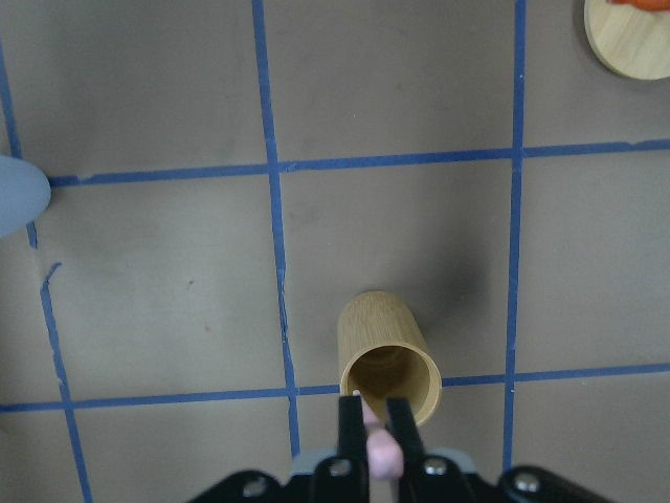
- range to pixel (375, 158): 18.5 inches
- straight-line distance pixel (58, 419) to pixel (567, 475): 22.7 inches
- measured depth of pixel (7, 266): 19.4 inches
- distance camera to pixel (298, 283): 19.6 inches
